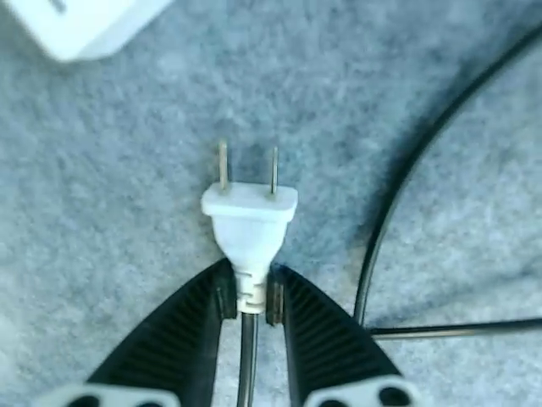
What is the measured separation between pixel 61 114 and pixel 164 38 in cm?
3.5

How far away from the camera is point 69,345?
0.466 feet

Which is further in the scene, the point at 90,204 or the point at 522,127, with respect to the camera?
the point at 90,204

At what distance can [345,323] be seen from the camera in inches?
3.75

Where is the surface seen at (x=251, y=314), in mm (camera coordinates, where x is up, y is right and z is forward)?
(-34, -9, 116)

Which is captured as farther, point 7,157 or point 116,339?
point 116,339

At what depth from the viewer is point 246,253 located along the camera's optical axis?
10.4 cm

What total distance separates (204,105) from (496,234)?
87 millimetres

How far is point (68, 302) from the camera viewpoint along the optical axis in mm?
132

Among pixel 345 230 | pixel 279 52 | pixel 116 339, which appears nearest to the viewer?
pixel 279 52

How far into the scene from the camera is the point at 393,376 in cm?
8.0

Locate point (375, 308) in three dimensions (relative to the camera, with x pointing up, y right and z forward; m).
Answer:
(-0.034, 0.031, 0.123)

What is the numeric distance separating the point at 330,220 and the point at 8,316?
121mm

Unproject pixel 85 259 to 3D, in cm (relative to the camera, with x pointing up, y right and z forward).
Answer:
(-1.8, -6.2, 12.2)

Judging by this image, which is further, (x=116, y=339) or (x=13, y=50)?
(x=116, y=339)

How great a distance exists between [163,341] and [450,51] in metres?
0.093

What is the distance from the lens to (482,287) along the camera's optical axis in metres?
0.116

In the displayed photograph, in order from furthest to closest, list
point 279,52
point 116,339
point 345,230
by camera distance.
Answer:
point 116,339 > point 345,230 > point 279,52

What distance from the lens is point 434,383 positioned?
138mm

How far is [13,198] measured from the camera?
11.3 centimetres

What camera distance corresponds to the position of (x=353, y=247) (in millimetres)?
113

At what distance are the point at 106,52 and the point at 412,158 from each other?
77 millimetres

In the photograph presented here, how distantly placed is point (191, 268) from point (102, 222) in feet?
0.099
